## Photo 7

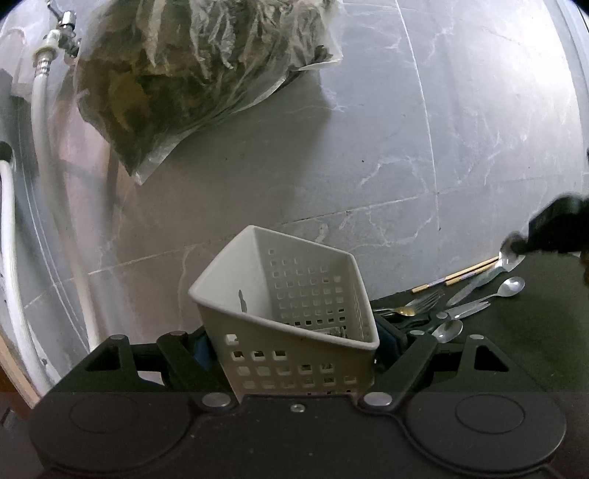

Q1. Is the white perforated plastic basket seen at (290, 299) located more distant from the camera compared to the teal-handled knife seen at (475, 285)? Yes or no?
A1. no

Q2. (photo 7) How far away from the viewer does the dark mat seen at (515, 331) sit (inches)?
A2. approximately 9.6 in

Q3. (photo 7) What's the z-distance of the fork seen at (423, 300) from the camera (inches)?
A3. approximately 14.1 in

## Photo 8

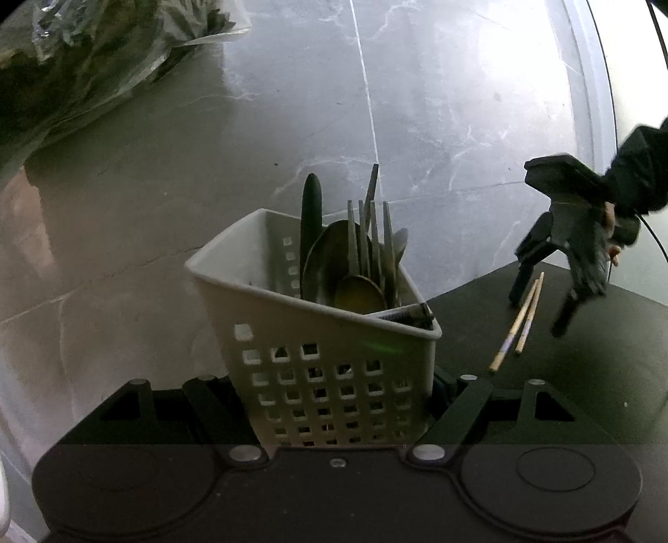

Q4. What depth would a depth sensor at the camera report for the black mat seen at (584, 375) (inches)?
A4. approximately 8.5 in

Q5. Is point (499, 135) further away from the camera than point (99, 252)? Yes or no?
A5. yes

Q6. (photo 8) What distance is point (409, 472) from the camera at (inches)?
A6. approximately 2.1 in

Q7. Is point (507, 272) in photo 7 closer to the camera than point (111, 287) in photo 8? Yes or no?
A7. no

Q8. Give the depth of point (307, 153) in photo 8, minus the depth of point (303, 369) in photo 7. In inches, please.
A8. 7.2 in

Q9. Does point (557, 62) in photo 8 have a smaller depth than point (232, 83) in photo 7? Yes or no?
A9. no

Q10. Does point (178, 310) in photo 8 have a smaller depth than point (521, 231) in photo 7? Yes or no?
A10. yes

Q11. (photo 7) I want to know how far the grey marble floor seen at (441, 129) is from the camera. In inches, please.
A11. approximately 13.1 in

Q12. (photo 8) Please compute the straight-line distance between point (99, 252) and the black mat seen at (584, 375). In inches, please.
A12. approximately 18.7 in

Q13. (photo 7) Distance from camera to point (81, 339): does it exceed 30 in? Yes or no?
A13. no

